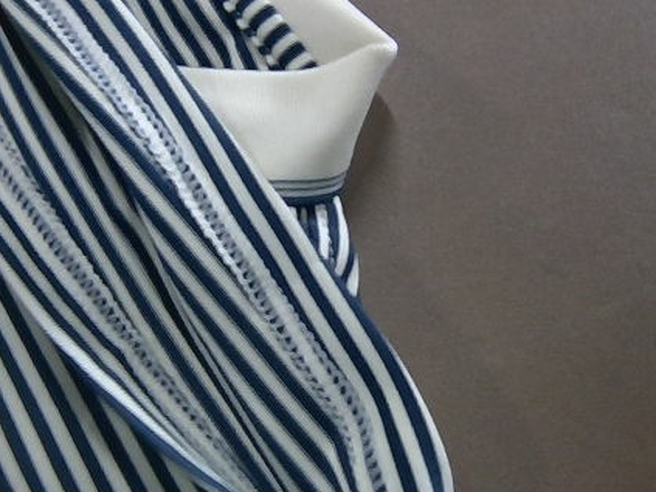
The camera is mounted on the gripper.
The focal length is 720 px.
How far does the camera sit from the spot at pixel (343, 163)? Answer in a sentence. The spot at pixel (343, 163) sits 18.0cm from the camera.
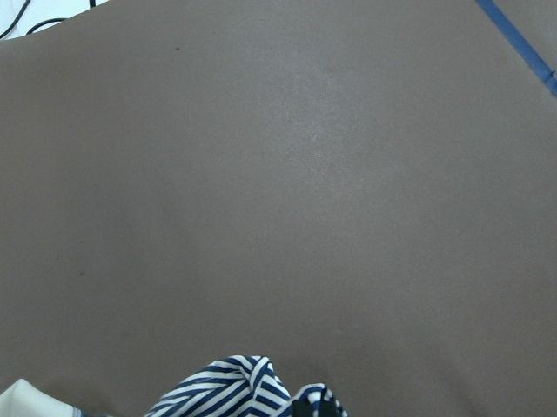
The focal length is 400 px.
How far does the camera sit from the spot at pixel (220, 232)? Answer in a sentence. The spot at pixel (220, 232) sits 25.4cm from the camera.
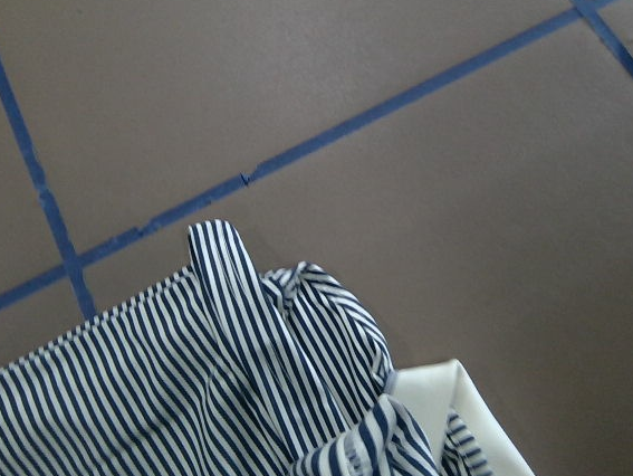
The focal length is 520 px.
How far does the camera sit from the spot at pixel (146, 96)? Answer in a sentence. The spot at pixel (146, 96) sits 36.3cm from the camera.
